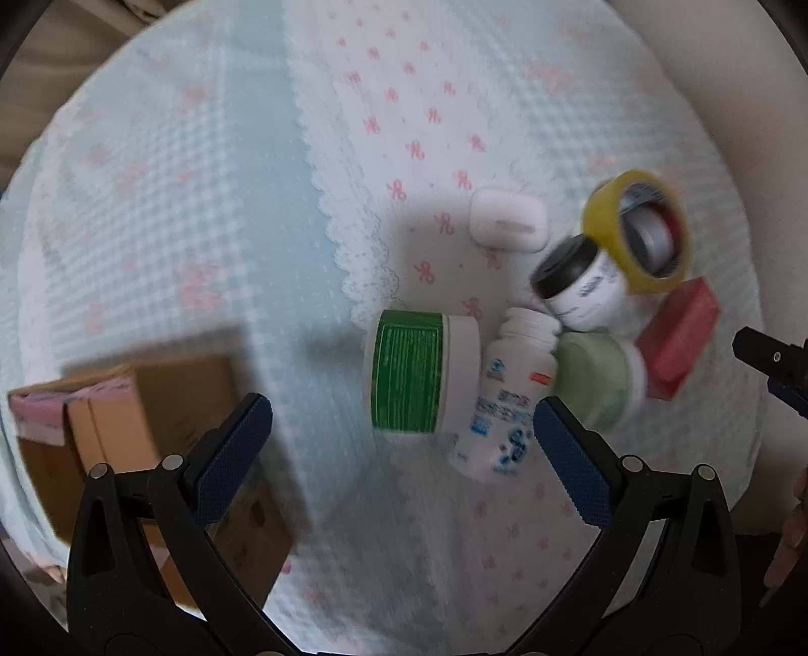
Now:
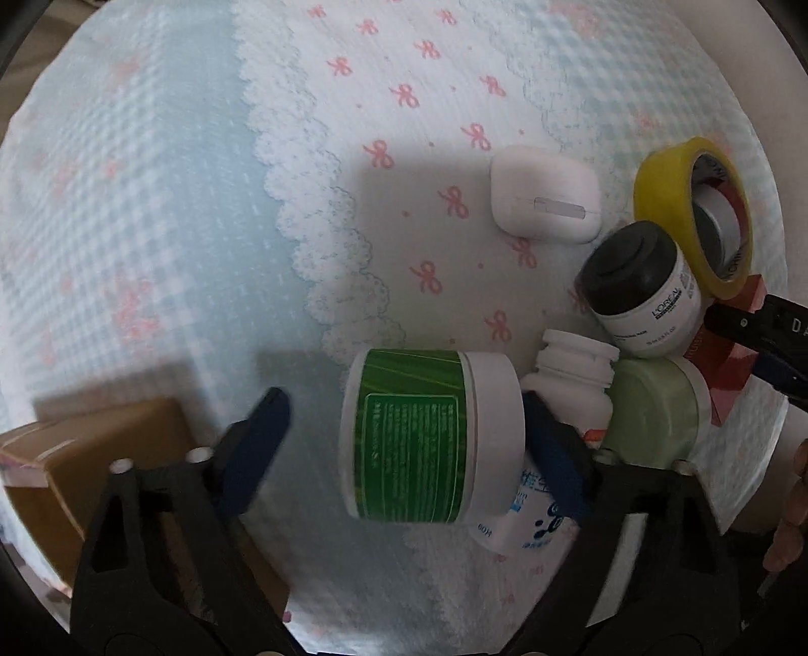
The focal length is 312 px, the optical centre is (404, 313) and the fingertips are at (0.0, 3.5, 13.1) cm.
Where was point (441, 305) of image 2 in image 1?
[433, 291]
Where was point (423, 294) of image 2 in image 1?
[422, 283]
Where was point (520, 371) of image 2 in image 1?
[485, 334]
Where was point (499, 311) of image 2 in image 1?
[473, 297]
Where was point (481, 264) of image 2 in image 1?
[461, 265]
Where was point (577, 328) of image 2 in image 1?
[529, 307]
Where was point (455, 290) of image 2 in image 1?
[443, 281]
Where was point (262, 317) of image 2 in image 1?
[309, 294]
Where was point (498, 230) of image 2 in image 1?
[474, 243]
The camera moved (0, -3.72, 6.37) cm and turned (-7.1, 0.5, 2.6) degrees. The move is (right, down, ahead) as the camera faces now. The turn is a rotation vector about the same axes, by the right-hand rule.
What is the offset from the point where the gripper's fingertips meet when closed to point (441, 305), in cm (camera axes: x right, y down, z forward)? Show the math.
In image 1: (433, 291)
Lens distortion: small
Without the rotation = (433, 291) rotated by (7.1, -0.5, -2.6) degrees = (429, 250)
Shift in y = 250 - 305 = -55 px
Pixels from centre = 250 - 313 = -63 px
Depth = (focal length * move down - pixels from centre * move ahead) / shift = (312 * (-3.72) - (-63) * 6.37) / (-55) = (-1160.64 - (-401.31)) / (-55) = -759.33 / (-55) = 13.8 cm
Right of the camera = (x - centre x) * depth / focal length = (441 - 404) * 13.8 / 312 = 1.6 cm
Down from the camera = (y - centre y) * depth / focal length = (305 - 313) * 13.8 / 312 = -0.4 cm
Offset = (right, down, depth) - fingertips = (1.6, -0.4, 13.8) - (0.0, 3.5, 13.1) = (1.6, -3.9, 0.7) cm
If I closed now, would that point be between the fingertips? no
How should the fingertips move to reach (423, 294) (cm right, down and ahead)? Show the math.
In image 1: (422, 283)
Lens distortion: small
Without the rotation = (422, 283) rotated by (7.1, -0.5, -2.6) degrees = (417, 243)
Shift in y = 243 - 294 = -51 px
Pixels from centre = 243 - 313 = -70 px
Depth = (focal length * move down - pixels from centre * move ahead) / shift = (312 * (-3.72) - (-70) * 6.37) / (-51) = (-1160.64 - (-445.9)) / (-51) = -714.74 / (-51) = 14.0 cm
Right of the camera = (x - centre x) * depth / focal length = (423 - 404) * 14.0 / 312 = 0.9 cm
Down from the camera = (y - centre y) * depth / focal length = (294 - 313) * 14.0 / 312 = -0.9 cm
Offset = (right, down, depth) - fingertips = (0.9, -0.9, 14.0) - (0.0, 3.5, 13.1) = (0.9, -4.4, 0.9) cm
If I closed now, would that point be between the fingertips? no
